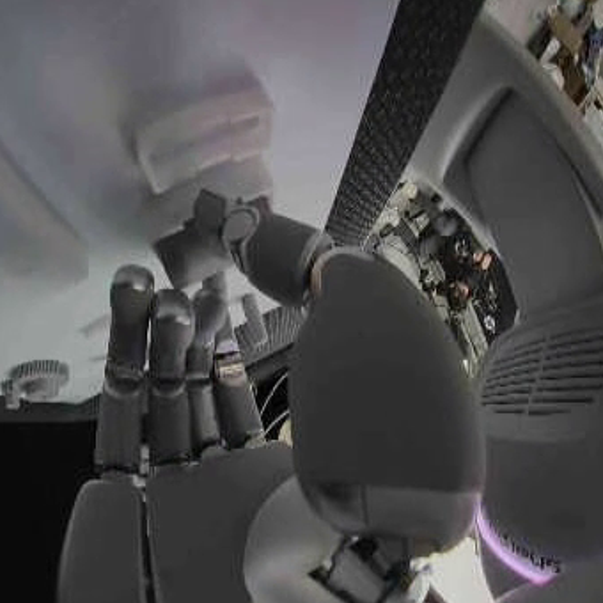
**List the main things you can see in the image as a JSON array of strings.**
["grey robotic hand", "pale surface", "blurry light-coloured block-like object", "small round ridged object", "dark textured strip", "grey robot body part with vent slots", "glowing purple strip", "cluttered background"]

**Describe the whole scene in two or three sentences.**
A grey robotic hand with jointed fingers reaches across a pale surface, near a blurry, light-coloured block-like object. On the right are smooth grey robot body parts with vent slots and a curved purple light. A cluttered room is visible in the background.

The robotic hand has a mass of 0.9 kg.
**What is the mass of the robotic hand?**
The robotic hand has a mass of 0.9 kg.

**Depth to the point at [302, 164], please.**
5.4 inches

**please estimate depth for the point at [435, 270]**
97.5 inches

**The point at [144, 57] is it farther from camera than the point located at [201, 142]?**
no

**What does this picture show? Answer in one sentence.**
It shows a close view of a grey robotic hand beside a pale surface, with part of a robot's body and a cluttered room behind it.

